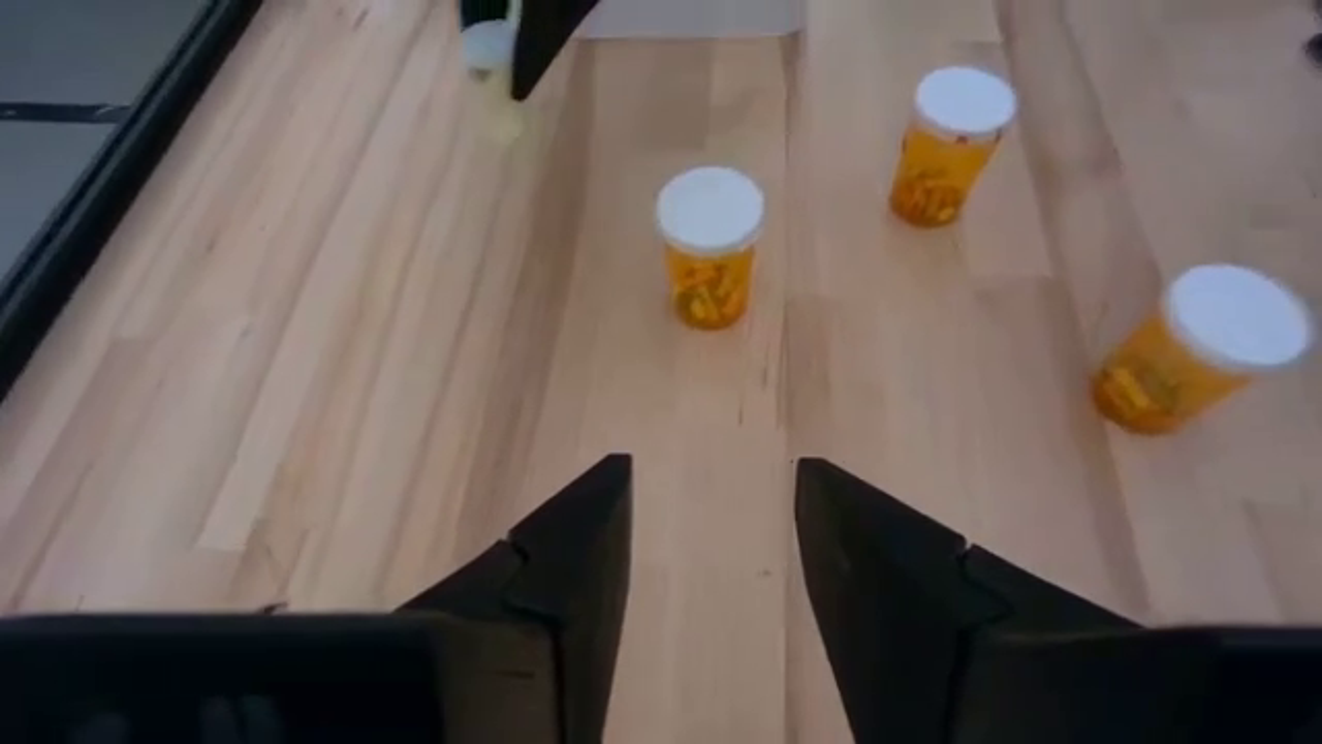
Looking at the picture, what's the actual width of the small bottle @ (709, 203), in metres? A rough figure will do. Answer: 0.04 m
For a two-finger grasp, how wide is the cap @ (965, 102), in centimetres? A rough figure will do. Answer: 4 cm
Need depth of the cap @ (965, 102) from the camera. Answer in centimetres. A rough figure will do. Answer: 31 cm
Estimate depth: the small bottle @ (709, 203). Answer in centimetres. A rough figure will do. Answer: 28 cm
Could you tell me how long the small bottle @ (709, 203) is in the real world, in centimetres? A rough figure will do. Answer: 7 cm
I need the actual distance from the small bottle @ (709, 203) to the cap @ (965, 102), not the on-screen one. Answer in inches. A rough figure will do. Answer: 5 in
